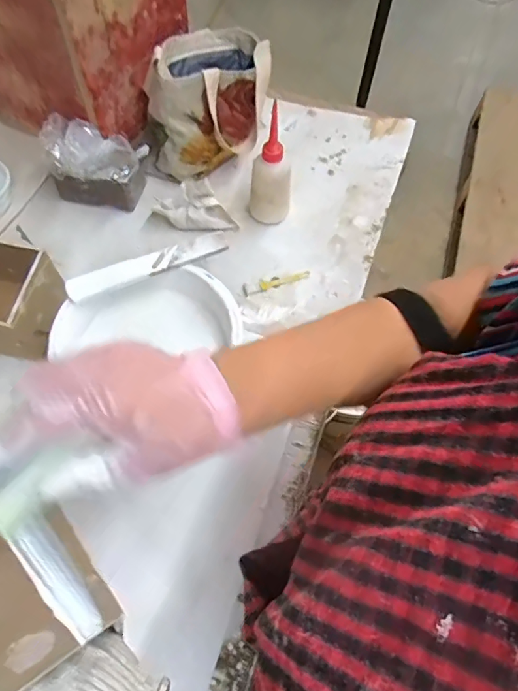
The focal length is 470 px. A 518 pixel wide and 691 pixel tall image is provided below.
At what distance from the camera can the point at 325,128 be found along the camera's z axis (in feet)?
2.829

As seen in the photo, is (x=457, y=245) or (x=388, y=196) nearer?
(x=388, y=196)

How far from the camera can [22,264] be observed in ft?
2.114

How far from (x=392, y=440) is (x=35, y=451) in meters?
0.176

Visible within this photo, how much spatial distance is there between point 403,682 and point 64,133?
0.756 metres

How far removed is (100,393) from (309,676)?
0.158m

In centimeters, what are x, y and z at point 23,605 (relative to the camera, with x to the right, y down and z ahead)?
(-12.0, 13.3, 22.9)

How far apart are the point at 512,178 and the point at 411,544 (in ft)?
5.725

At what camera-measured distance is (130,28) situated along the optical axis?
699 mm

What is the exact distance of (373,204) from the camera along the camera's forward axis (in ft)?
2.488

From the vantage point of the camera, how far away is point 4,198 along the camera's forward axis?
0.727 meters

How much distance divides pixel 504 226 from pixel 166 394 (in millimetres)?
1527

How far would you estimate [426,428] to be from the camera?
0.212m

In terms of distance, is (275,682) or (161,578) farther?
(161,578)

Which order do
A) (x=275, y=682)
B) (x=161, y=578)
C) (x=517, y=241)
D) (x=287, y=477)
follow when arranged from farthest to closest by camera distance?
(x=517, y=241), (x=287, y=477), (x=161, y=578), (x=275, y=682)

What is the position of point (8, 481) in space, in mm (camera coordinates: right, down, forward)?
(-122, 66, 223)

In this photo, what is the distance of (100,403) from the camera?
22.8 centimetres

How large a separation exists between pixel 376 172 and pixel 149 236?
0.392 m

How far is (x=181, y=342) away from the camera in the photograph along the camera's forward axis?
618mm

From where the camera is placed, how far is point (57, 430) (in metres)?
0.225

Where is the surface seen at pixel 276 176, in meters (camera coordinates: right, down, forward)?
(0.025, -0.243, 0.690)

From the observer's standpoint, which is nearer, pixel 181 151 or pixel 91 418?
pixel 91 418

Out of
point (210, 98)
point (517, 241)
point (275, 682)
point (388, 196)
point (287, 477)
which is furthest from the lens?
point (517, 241)
